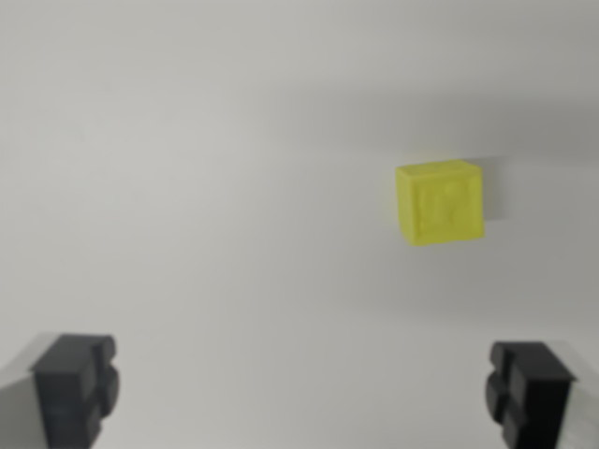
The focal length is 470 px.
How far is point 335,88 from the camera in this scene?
0.388m

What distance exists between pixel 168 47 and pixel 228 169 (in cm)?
10.8

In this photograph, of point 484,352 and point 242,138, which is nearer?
point 242,138

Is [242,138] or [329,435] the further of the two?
[329,435]

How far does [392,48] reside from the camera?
37.9cm

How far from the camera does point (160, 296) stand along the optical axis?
435 mm

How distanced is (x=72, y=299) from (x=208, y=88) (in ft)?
0.755

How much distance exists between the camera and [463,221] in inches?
14.25

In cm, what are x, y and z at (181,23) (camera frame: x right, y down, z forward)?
(-10.0, -16.1, 37.9)

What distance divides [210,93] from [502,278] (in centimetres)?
29.9

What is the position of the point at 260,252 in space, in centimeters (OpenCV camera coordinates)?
(-4.1, 2.3, 42.3)

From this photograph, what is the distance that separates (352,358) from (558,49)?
0.315 meters

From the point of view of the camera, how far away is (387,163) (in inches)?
15.82

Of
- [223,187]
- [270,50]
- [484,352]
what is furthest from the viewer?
[484,352]

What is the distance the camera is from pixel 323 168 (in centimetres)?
40.4

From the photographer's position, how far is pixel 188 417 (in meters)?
0.466

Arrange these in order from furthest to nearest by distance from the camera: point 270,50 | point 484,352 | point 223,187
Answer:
point 484,352 > point 223,187 > point 270,50

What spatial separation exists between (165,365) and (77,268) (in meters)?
0.120

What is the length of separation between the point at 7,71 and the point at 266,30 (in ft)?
0.710

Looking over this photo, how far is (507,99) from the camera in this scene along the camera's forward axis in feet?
1.269

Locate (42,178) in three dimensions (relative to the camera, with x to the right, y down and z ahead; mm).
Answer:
(-227, -41, 411)

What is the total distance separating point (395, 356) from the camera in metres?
0.445
